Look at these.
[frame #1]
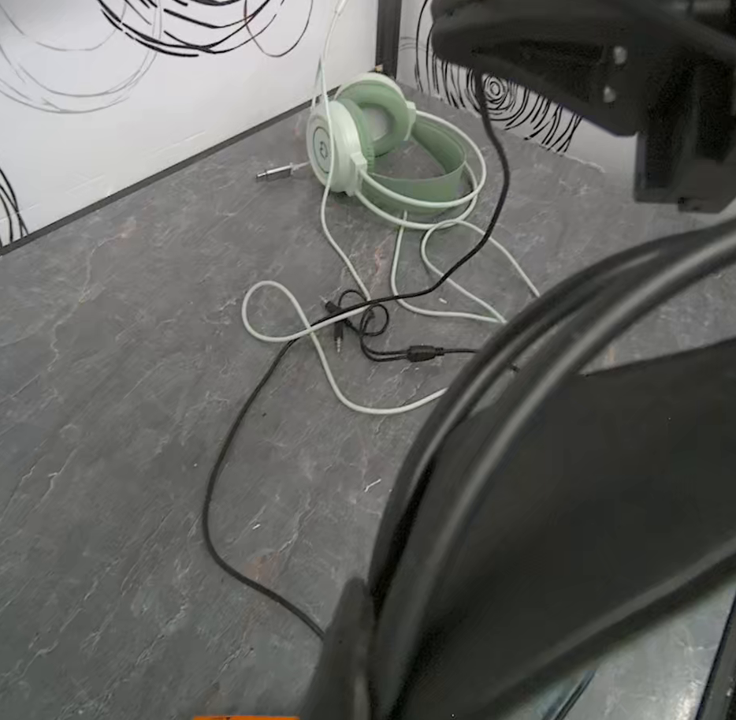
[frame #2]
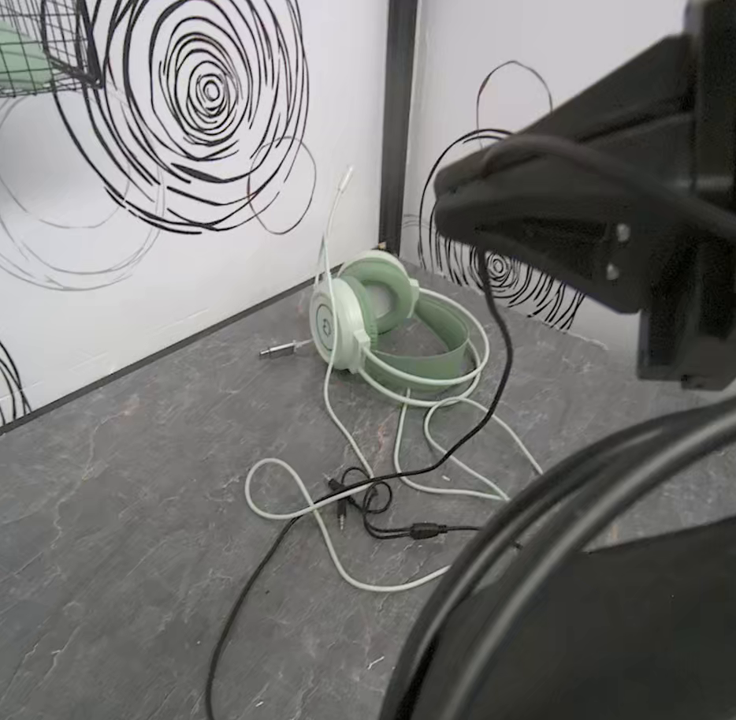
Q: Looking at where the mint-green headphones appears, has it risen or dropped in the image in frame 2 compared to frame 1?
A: dropped
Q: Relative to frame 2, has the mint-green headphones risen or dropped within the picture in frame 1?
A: risen
